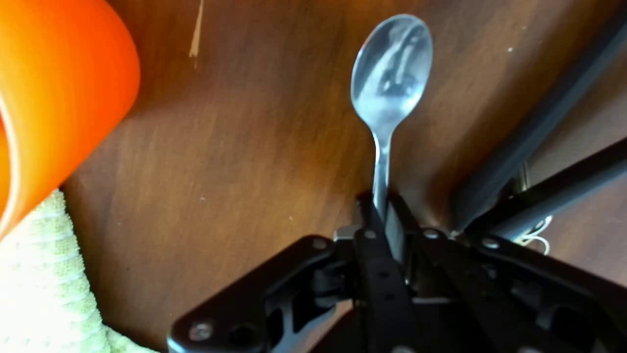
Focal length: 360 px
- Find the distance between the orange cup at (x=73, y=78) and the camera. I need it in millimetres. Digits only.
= 84
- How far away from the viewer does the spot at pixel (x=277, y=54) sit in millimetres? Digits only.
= 140
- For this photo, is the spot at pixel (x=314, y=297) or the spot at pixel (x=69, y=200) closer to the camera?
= spot at pixel (x=314, y=297)
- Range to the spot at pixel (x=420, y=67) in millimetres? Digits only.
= 135
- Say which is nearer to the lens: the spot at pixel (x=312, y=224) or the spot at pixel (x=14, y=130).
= spot at pixel (x=14, y=130)
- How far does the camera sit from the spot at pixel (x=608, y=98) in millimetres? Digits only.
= 155
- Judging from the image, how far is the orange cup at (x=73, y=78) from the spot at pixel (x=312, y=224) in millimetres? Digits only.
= 115
